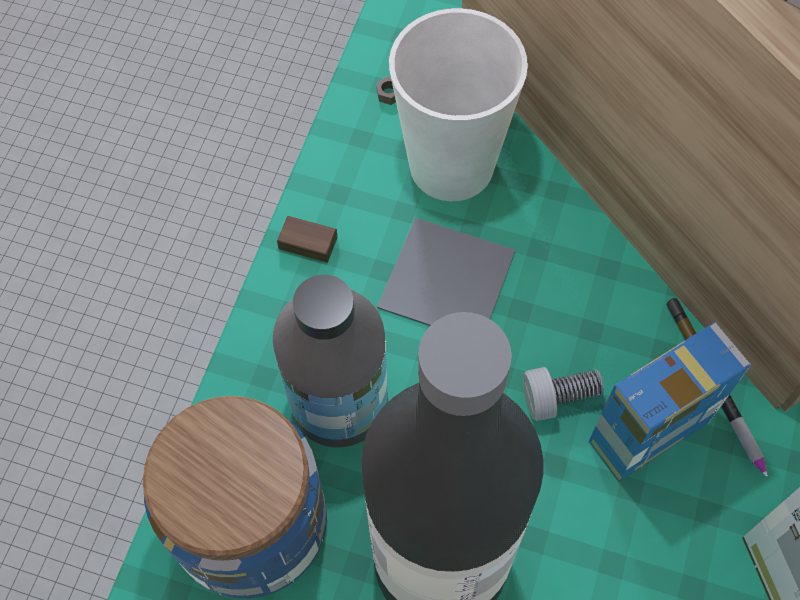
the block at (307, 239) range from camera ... 70.4 cm
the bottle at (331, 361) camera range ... 56.0 cm
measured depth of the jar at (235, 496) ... 54.3 cm
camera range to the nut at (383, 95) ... 75.7 cm
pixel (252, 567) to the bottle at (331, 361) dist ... 11.0 cm
